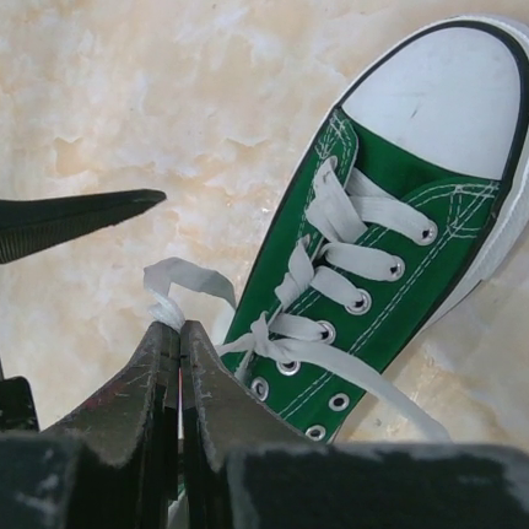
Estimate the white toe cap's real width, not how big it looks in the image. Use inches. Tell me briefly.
Something like 2.2 inches.

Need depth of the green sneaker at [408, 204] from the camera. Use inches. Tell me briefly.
7.4 inches, roughly.

